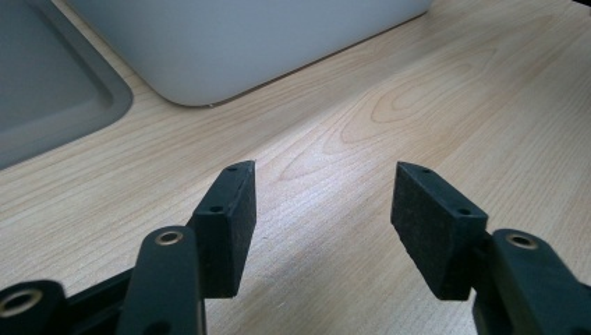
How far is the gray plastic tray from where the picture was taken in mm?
About 175 mm.
